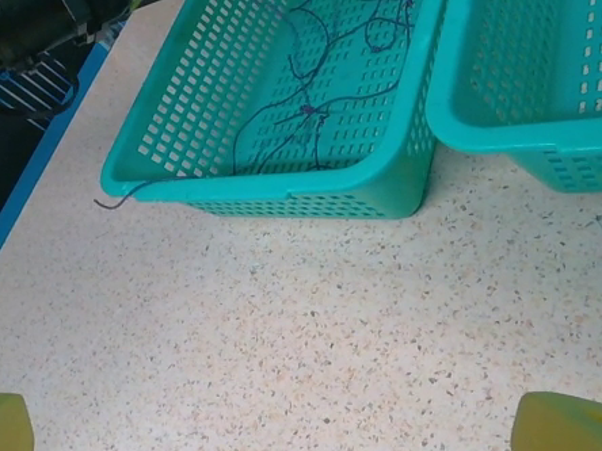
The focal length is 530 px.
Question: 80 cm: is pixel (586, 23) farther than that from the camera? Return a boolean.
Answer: false

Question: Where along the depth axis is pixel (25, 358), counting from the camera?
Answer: It's roughly 53.7 cm from the lens.

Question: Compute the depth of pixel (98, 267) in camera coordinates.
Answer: It's about 54.5 cm away.

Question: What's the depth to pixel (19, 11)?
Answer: It's about 29.2 cm away.

